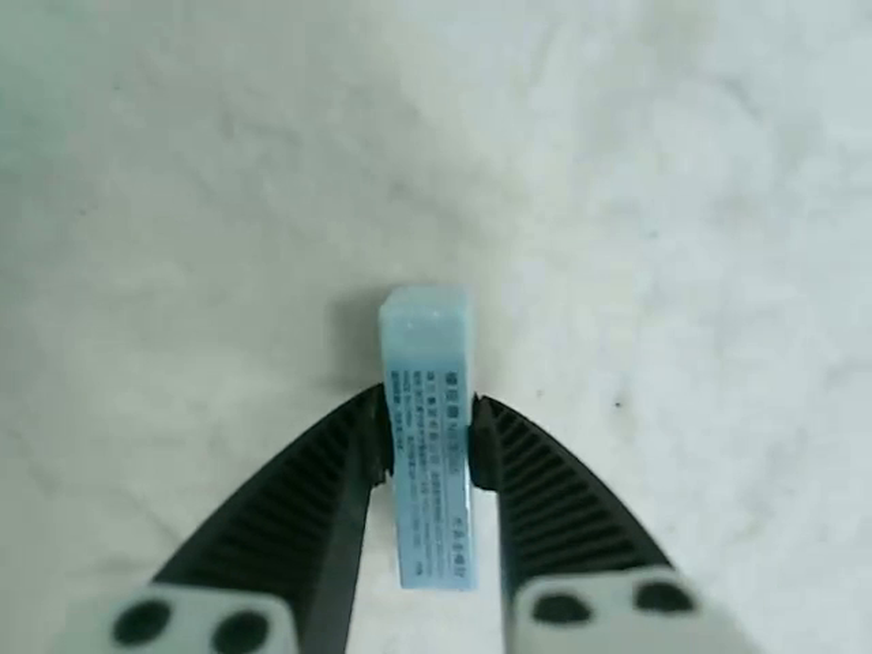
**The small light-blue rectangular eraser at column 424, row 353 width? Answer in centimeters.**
The small light-blue rectangular eraser at column 424, row 353: about 1.5 centimeters.

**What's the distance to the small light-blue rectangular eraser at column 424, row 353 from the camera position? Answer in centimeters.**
Approximately 11.5 centimeters.

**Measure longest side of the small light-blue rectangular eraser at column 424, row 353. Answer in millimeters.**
It measures roughly 64 millimeters.

